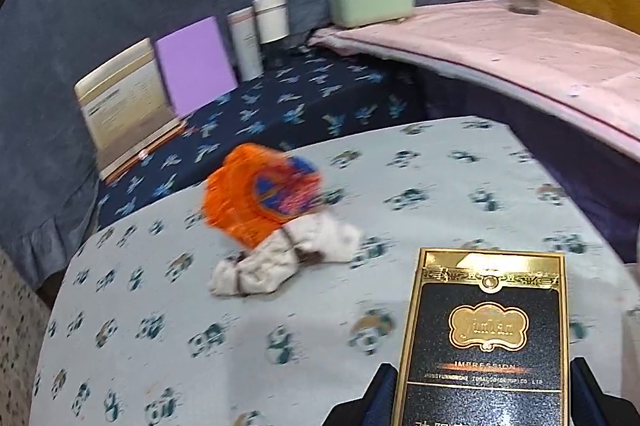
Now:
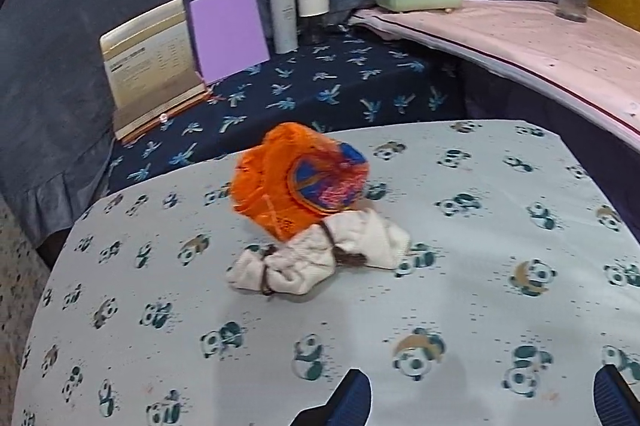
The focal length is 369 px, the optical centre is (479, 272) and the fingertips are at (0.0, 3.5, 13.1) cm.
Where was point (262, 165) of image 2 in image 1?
[225, 184]
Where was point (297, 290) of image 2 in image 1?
[266, 288]
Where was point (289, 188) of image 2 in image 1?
[251, 202]
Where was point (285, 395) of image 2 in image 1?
[261, 380]
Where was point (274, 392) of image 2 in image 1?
[252, 378]
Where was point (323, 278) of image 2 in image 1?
[288, 276]
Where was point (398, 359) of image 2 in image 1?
[354, 339]
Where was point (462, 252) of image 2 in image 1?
[410, 240]
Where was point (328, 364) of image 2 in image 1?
[296, 348]
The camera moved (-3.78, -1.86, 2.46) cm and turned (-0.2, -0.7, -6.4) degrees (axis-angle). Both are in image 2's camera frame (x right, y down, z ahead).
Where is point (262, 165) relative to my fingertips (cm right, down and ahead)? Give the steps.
Same point in image 1: (225, 184)
Lens distortion: too large to triangulate
Depth ≈ 19.1 cm
Right of the camera ≈ -13.3 cm
Down from the camera ≈ -6.5 cm
From the fingertips = (right, down, depth) − fingertips = (-13.3, -6.5, 19.1) − (0.0, 3.5, 13.1) = (-13.3, -10.0, 6.0) cm
Would closing now pinch that exact spot? no
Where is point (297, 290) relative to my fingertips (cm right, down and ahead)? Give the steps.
Same point in image 1: (266, 288)
Lens distortion: too large to triangulate
Depth ≈ 22.7 cm
Right of the camera ≈ -12.3 cm
Down from the camera ≈ 1.2 cm
From the fingertips = (right, down, depth) − fingertips = (-12.3, 1.2, 22.7) − (0.0, 3.5, 13.1) = (-12.3, -2.3, 9.6) cm
Would closing now pinch that exact spot? no
